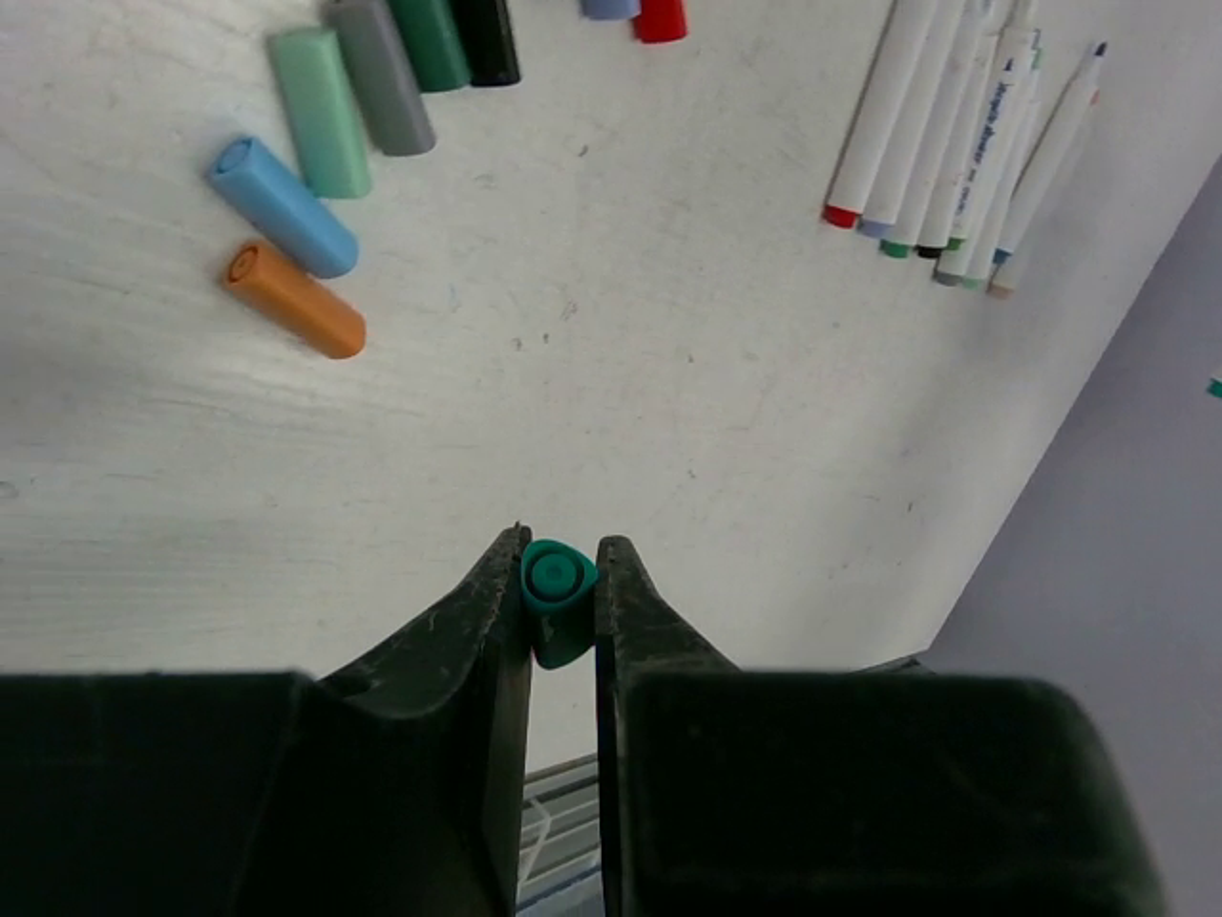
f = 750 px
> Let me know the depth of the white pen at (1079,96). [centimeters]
Approximately 37.7 centimeters
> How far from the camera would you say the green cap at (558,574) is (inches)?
Approximately 4.7 inches
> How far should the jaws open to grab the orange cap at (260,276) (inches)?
Approximately 0.4 inches
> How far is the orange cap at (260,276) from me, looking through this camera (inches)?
Approximately 5.9 inches
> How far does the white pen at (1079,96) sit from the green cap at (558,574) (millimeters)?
Approximately 414 millimeters
